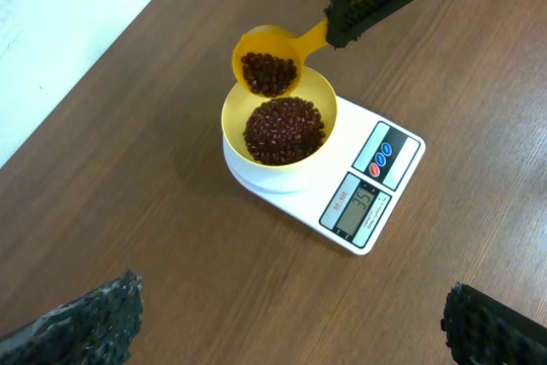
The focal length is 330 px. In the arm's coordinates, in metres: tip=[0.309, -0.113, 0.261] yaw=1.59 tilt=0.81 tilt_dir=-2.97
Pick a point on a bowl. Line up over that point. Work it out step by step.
Bowl: at (314, 90)
Going straight down, the gripper lands at: (336, 301)
Error right in the picture ≈ -0.015 m
Error up in the picture ≈ 0.215 m
Picture right, in the arm's axes = (cos(yaw), sin(yaw)) = (cos(1.59), sin(1.59)) = (-0.019, 1.000)
Picture up, in the arm's axes = (-sin(yaw), cos(yaw)) = (-1.000, -0.019)
Move = error right × picture right + error up × picture up = -0.015 × (-0.019, 1.000) + 0.215 × (-1.000, -0.019) = (-0.215, -0.019) m
New position = tip + move = (0.309, -0.113) + (-0.215, -0.019) = (0.094, -0.132) m
Distance to move = √((-0.215)² + (-0.019)²) = 0.216 m
Lined up before moving (within 0.02 m)? 0.216 ≥ 0.02, so no
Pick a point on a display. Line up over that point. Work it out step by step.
Display: at (360, 204)
Going straight down, the gripper lands at: (336, 301)
Error right in the picture ≈ 0.029 m
Error up in the picture ≈ 0.100 m
Picture right, in the arm's axes = (cos(yaw), sin(yaw)) = (cos(1.59), sin(1.59)) = (-0.019, 1.000)
Picture up, in the arm's axes = (-sin(yaw), cos(yaw)) = (-1.000, -0.019)
Move = error right × picture right + error up × picture up = 0.029 × (-0.019, 1.000) + 0.100 × (-1.000, -0.019) = (-0.101, 0.027) m
New position = tip + move = (0.309, -0.113) + (-0.101, 0.027) = (0.208, -0.086) m
Distance to move = √((-0.101)² + 0.027²) = 0.105 m
Lined up before moving (within 0.02 m)? 0.105 ≥ 0.02, so no
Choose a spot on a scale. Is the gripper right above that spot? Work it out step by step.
Scale: at (339, 194)
Going straight down, the gripper lands at: (336, 301)
Error right in the picture ≈ 0.007 m
Error up in the picture ≈ 0.111 m
Picture right, in the arm's axes = (cos(yaw), sin(yaw)) = (cos(1.59), sin(1.59)) = (-0.019, 1.000)
Picture up, in the arm's axes = (-sin(yaw), cos(yaw)) = (-1.000, -0.019)
Move = error right × picture right + error up × picture up = 0.007 × (-0.019, 1.000) + 0.111 × (-1.000, -0.019) = (-0.111, 0.005) m
New position = tip + move = (0.309, -0.113) + (-0.111, 0.005) = (0.198, -0.108) m
Distance to move = √((-0.111)² + 0.005²) = 0.111 m
Lined up (within 0.02 m)? 0.111 ≥ 0.02, so no
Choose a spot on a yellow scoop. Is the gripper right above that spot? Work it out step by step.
Yellow scoop: at (269, 40)
Going straight down, the gripper lands at: (336, 301)
Error right in the picture ≈ -0.045 m
Error up in the picture ≈ 0.210 m
Picture right, in the arm's axes = (cos(yaw), sin(yaw)) = (cos(1.59), sin(1.59)) = (-0.019, 1.000)
Picture up, in the arm's axes = (-sin(yaw), cos(yaw)) = (-1.000, -0.019)
Move = error right × picture right + error up × picture up = -0.045 × (-0.019, 1.000) + 0.210 × (-1.000, -0.019) = (-0.209, -0.049) m
New position = tip + move = (0.309, -0.113) + (-0.209, -0.049) = (0.100, -0.162) m
Distance to move = √((-0.209)² + (-0.049)²) = 0.215 m
Lined up (within 0.02 m)? 0.215 ≥ 0.02, so no
